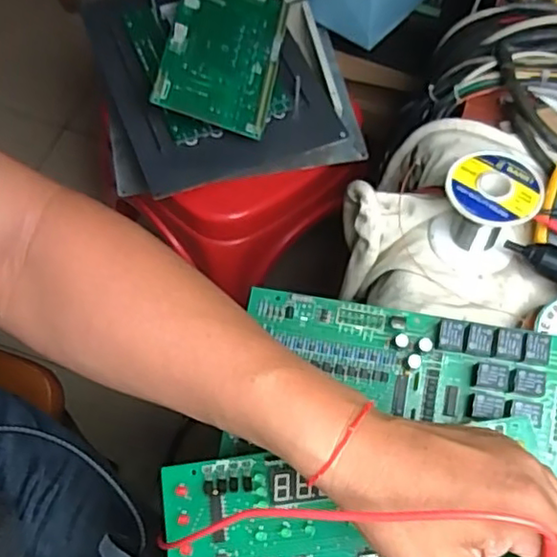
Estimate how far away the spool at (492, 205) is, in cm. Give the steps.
Endpoints: (514, 156), (450, 266)
Actual span ≈ 9.3 cm
Apparent span = √((514 - 450)² + (266 - 156)²) = 127 px
Focal length ≈ 620 px
Depth = focal length × actual span / apparent span = 620 × 9.3 / 127 = 45.4 cm
